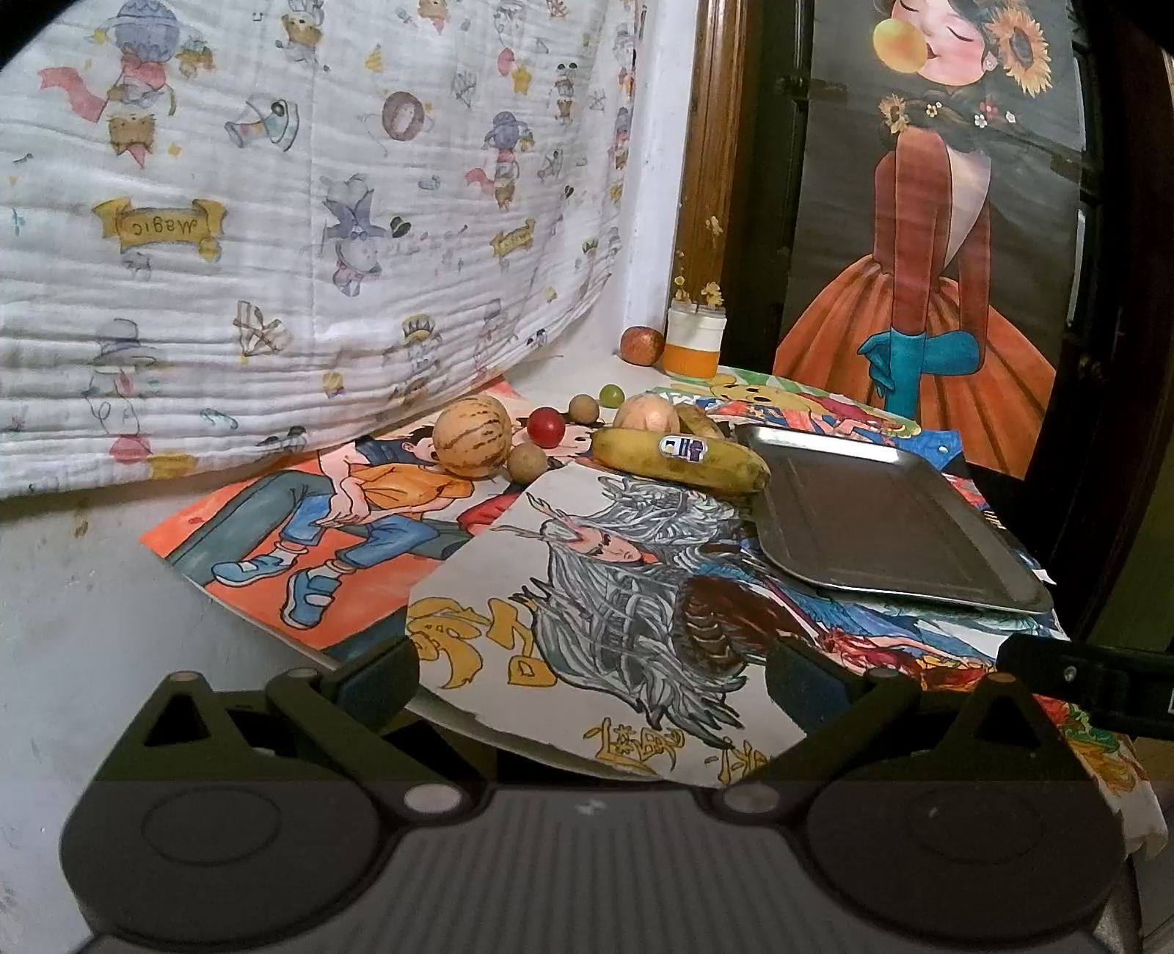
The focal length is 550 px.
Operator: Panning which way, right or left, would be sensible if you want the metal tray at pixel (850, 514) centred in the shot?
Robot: right
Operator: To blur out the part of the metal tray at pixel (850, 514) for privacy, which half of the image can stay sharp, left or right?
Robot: left
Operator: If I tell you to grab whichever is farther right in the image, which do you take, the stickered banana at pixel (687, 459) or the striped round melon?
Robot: the stickered banana
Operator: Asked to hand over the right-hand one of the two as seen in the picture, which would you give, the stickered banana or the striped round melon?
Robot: the stickered banana
